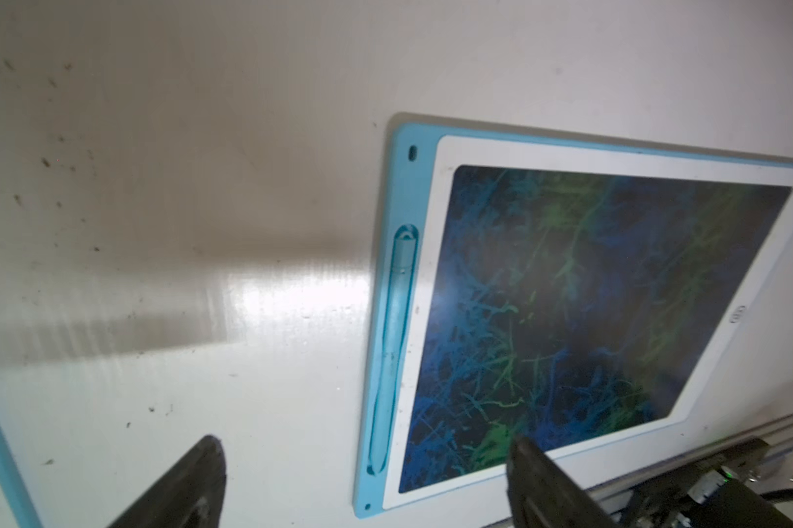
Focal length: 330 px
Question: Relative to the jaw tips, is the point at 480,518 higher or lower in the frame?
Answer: lower

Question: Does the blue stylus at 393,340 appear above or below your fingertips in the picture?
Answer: above

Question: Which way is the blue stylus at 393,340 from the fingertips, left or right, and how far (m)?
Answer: right 0.011 meters

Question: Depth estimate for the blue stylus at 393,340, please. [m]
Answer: about 0.140 meters

